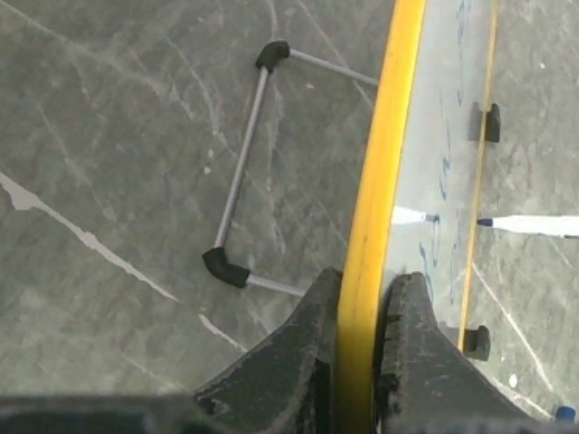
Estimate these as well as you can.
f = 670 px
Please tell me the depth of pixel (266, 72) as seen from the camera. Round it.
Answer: approx. 40 centimeters
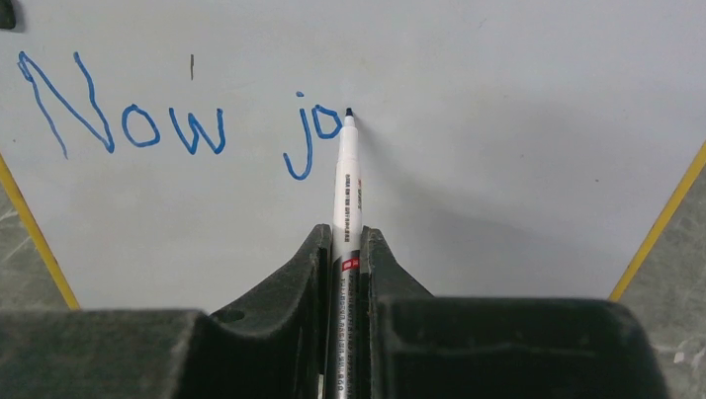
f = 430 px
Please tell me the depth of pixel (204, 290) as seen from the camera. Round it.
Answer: approx. 27 centimeters
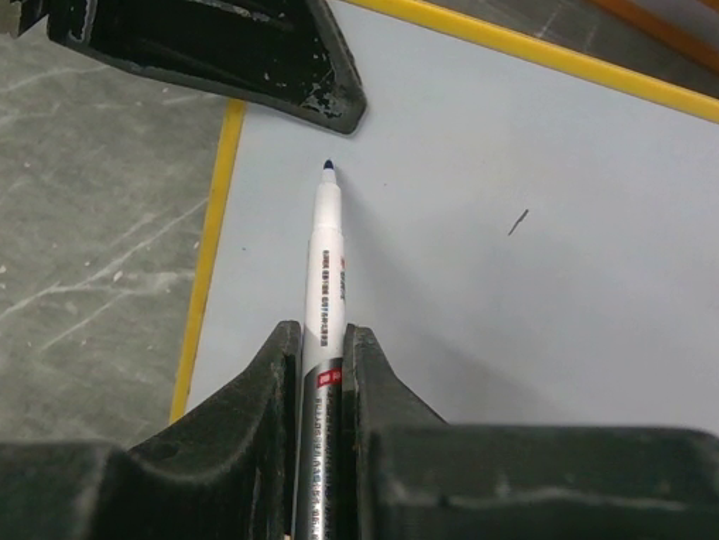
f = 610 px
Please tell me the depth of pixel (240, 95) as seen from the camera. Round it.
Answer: approx. 18 centimeters
